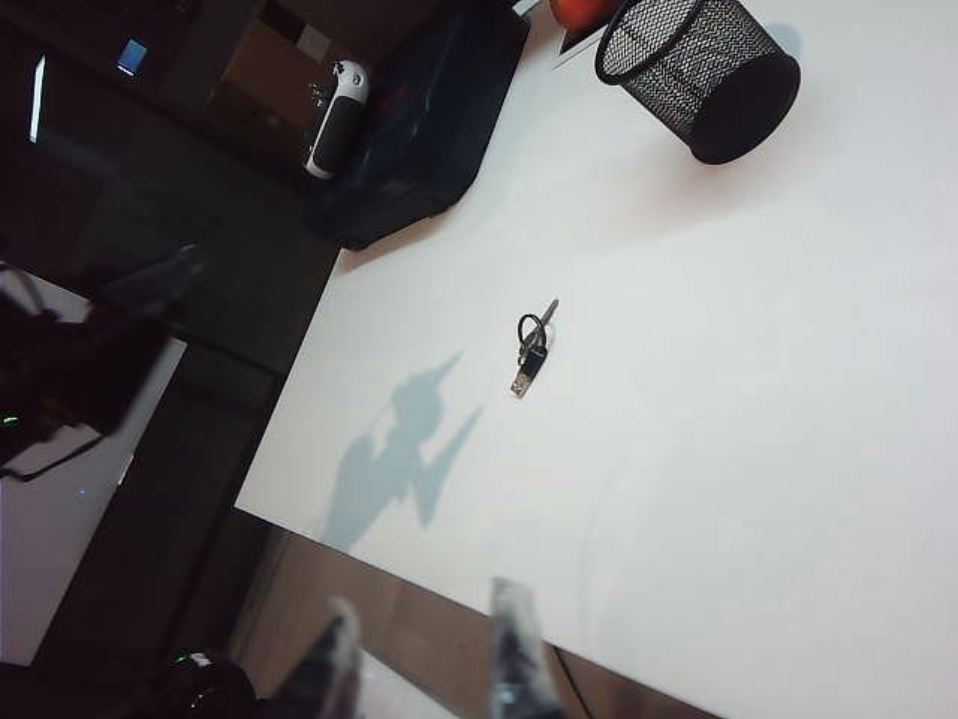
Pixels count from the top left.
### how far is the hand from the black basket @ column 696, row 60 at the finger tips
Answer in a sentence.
The black basket is located 0.398 m from the end effector's fingertips.

